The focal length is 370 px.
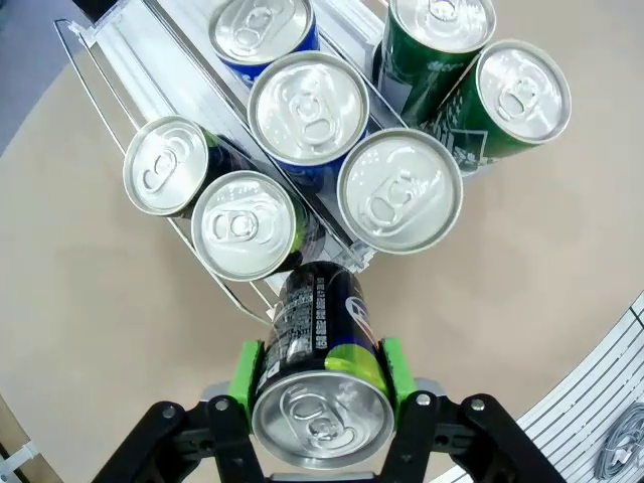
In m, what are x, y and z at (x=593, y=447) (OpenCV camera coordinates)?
(0.455, 0.342, 0.416)

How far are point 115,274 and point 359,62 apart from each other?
0.962 ft

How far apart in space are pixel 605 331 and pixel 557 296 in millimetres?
80

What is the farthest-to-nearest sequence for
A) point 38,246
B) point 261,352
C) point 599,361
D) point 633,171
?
point 599,361 > point 38,246 > point 633,171 > point 261,352

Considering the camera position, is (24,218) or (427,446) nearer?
(427,446)

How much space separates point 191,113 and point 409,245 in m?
0.237

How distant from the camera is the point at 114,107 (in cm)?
29.7

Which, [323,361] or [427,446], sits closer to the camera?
[427,446]

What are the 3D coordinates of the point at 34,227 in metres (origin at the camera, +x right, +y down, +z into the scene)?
(-0.323, -0.019, 0.314)

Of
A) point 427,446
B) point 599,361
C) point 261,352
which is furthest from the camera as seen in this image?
point 599,361

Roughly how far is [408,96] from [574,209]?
199mm

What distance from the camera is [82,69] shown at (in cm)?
29.8

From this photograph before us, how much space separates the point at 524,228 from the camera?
10.96 inches

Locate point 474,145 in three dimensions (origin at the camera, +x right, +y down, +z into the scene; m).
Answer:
(0.080, -0.052, 0.175)

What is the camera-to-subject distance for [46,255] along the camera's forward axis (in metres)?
0.314

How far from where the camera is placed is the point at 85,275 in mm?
310

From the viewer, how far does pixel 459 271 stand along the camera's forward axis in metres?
0.285

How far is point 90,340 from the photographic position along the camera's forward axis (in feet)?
1.034

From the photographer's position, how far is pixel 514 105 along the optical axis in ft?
0.458

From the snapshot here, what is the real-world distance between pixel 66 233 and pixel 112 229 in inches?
2.55

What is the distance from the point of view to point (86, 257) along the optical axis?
30.9cm

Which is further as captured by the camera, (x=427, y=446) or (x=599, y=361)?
(x=599, y=361)

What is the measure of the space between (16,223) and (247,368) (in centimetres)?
39.0
